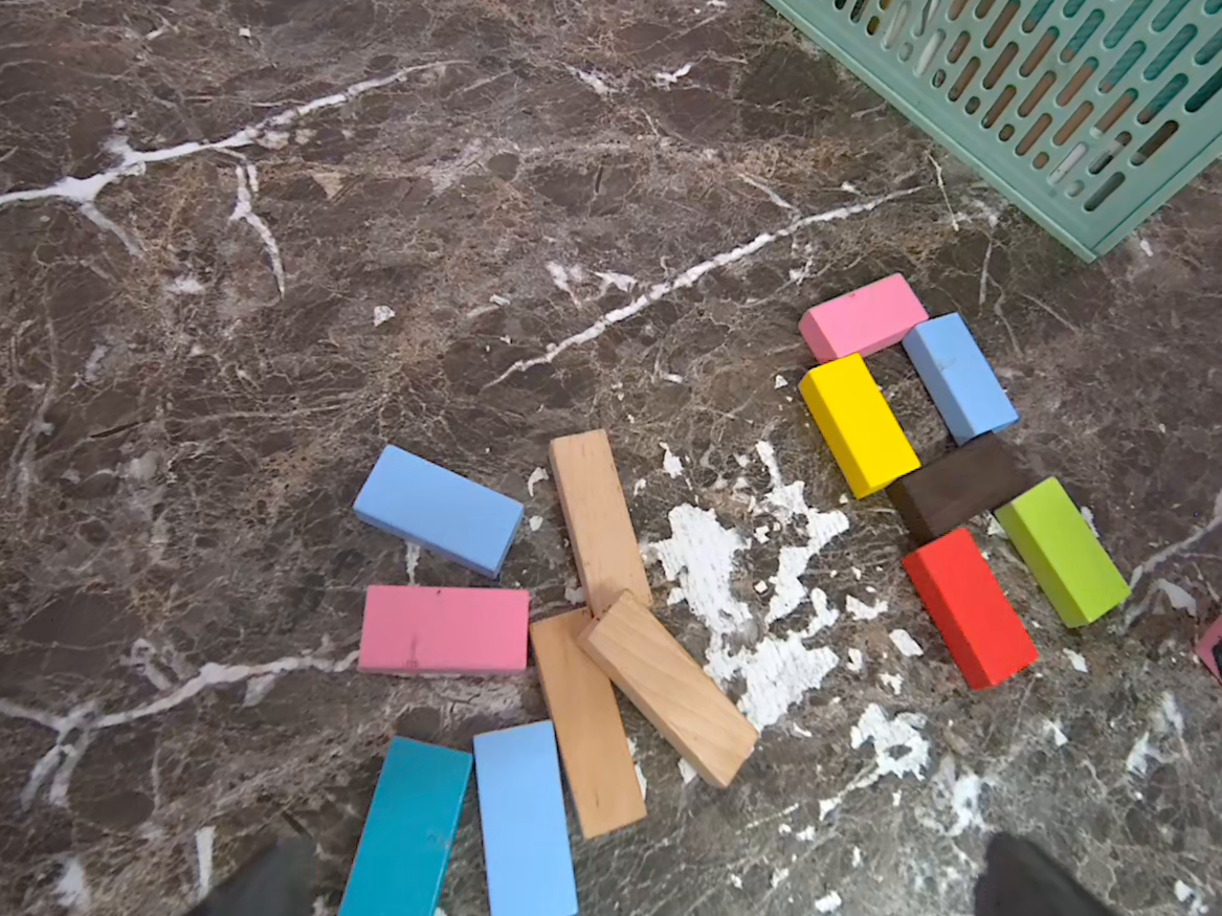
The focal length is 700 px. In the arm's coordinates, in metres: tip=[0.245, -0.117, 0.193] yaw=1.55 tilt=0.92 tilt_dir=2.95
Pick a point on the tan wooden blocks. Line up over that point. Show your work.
Tan wooden blocks: at (666, 691)
Spot straight below the gripper: (543, 841)
Error right in the picture ≈ 0.042 m
Error up in the picture ≈ 0.048 m
Picture right, in the arm's axes = (cos(yaw), sin(yaw)) = (cos(1.55), sin(1.55)) = (0.021, 1.000)
Picture up, in the arm's axes = (-sin(yaw), cos(yaw)) = (-1.000, 0.021)
Move = error right · picture right + error up · picture up = 0.042 · (0.021, 1.000) + 0.048 · (-1.000, 0.021) = (-0.047, 0.043) m
New position = tip + move = (0.245, -0.117) + (-0.047, 0.043) = (0.198, -0.074) m
Length of the move = √((-0.047)² + 0.043²) = 0.064 m
Lined up before the move (within 0.02 m)? 0.064 ≥ 0.02, so no
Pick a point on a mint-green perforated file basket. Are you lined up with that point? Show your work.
Mint-green perforated file basket: at (1133, 37)
Spot straight below the gripper: (543, 841)
Error right in the picture ≈ 0.253 m
Error up in the picture ≈ 0.323 m
Picture right, in the arm's axes = (cos(yaw), sin(yaw)) = (cos(1.55), sin(1.55)) = (0.021, 1.000)
Picture up, in the arm's axes = (-sin(yaw), cos(yaw)) = (-1.000, 0.021)
Move = error right · picture right + error up · picture up = 0.253 · (0.021, 1.000) + 0.323 · (-1.000, 0.021) = (-0.318, 0.260) m
New position = tip + move = (0.245, -0.117) + (-0.318, 0.260) = (-0.073, 0.143) m
Length of the move = √((-0.318)² + 0.260²) = 0.411 m
Lined up (within 0.02 m)? 0.411 ≥ 0.02, so no
